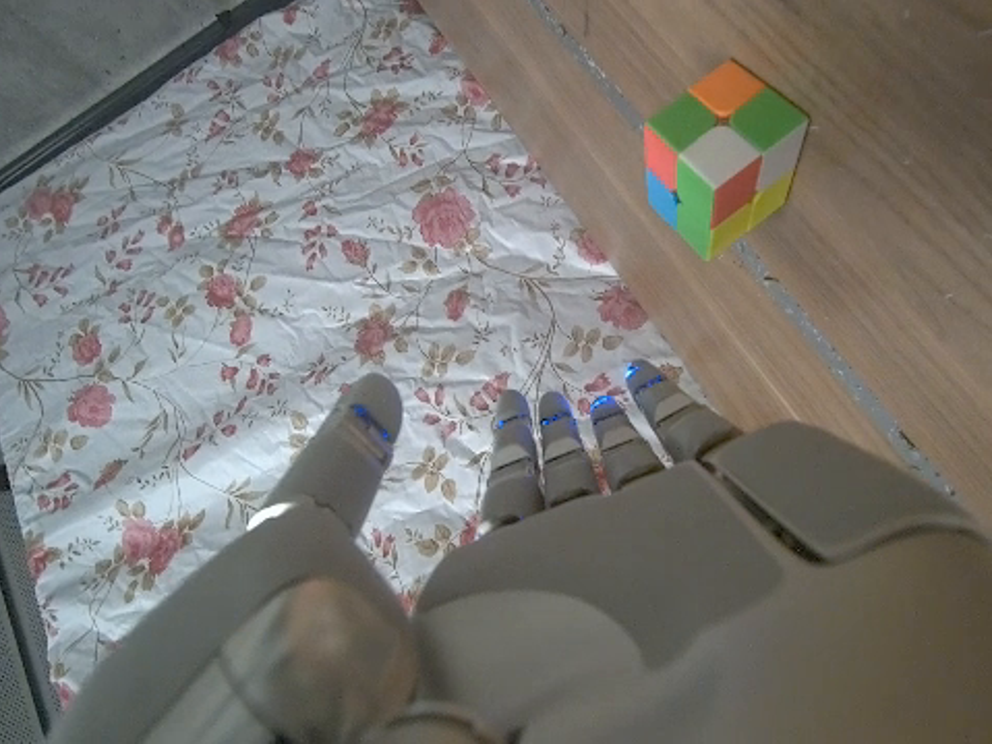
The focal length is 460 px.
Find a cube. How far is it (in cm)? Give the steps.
Pixel: (723, 139)
Opposite edges: (679, 98), (770, 214)
Size in the image = √((770 − 679)² + (214 − 98)²) = 147 px
Actual size ≈ 6.7 cm
Distance = focal length × actual size / size in the image = 460 × 6.7 / 147 = 21.0 cm
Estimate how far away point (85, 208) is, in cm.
72.9
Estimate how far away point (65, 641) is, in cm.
56.4
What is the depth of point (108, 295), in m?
0.674
